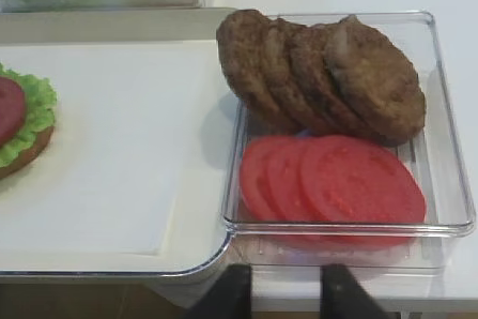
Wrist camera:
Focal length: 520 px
With the gripper as reference, the red tomato slice @ 355,182 sits to the right.
Relative to my fingers, the brown patty @ 376,78 is on my right.
The fingertips would come level with the red tomato slice @ 355,182 after a forward move of 19 centimeters.
Seen from the camera, the brown patty @ 376,78 lies at a depth of 35 centimeters.
